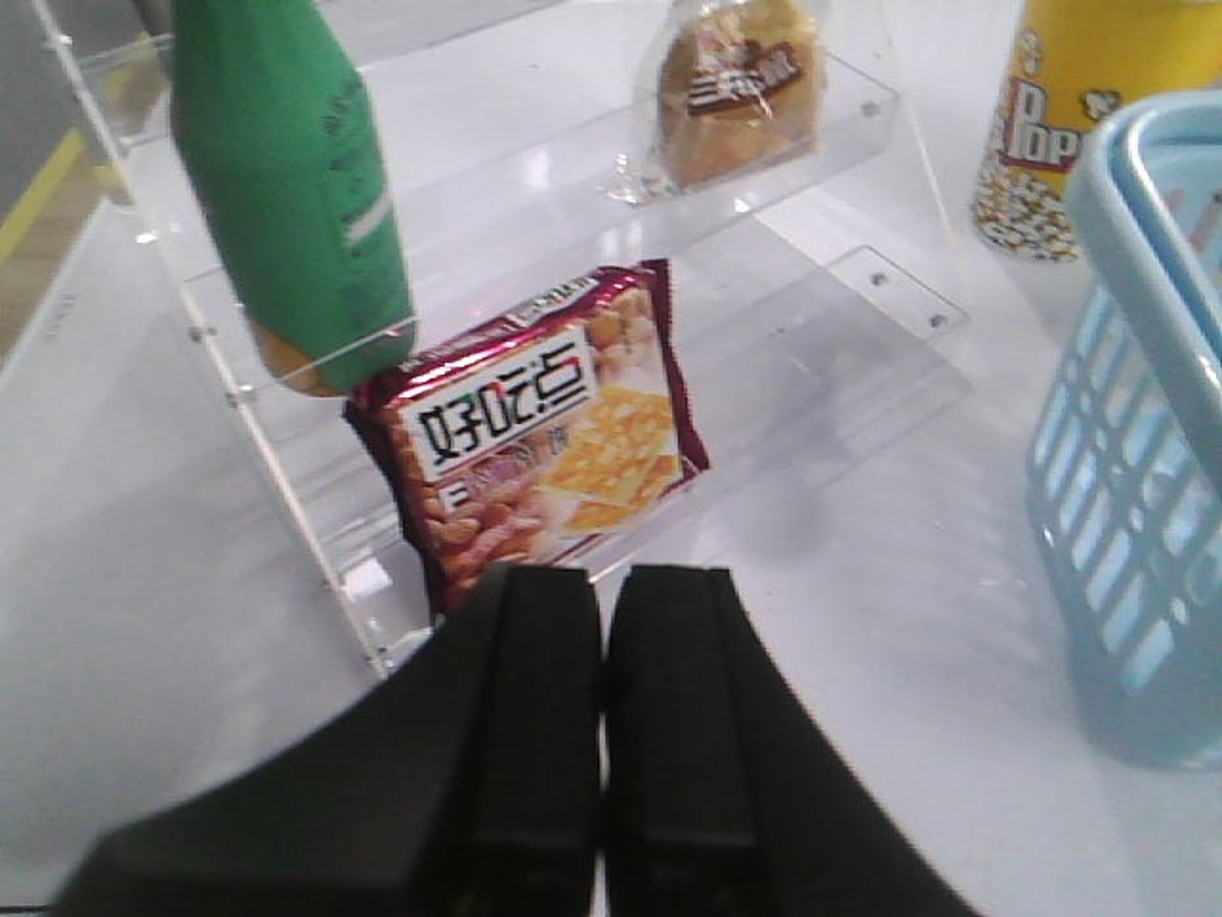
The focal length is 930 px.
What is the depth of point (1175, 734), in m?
0.35
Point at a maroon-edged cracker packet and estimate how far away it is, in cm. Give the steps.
Pixel: (527, 438)
Edges: (395, 499), (678, 369)
Size in pixels = sqrt((678 - 395)**2 + (499 - 369)**2) = 311 px
True size ~ 13.6 cm
Depth = focal length * true size / size in pixels = 930 * 13.6 / 311 = 40.7 cm
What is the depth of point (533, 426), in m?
0.38
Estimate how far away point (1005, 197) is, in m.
0.56
